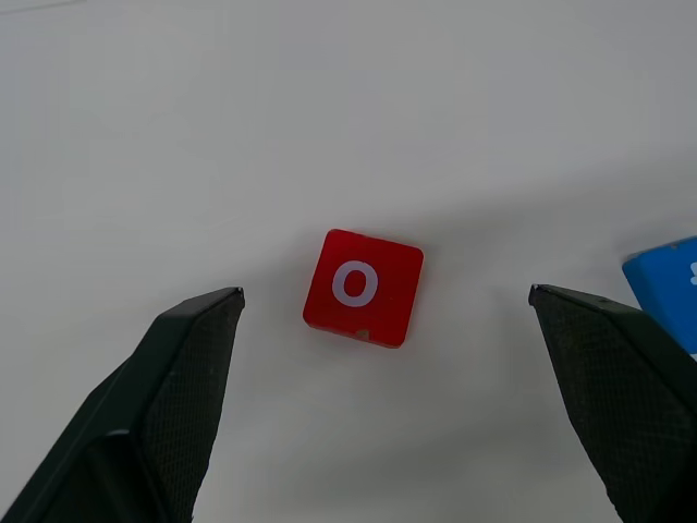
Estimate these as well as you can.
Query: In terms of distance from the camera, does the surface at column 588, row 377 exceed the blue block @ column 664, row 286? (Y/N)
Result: N
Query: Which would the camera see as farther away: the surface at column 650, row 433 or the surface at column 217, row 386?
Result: The surface at column 217, row 386
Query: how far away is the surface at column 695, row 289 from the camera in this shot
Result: 0.122 m
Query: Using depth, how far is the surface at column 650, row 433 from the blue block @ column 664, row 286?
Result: 0.079 m
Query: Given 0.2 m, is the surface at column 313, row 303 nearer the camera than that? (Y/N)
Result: Y
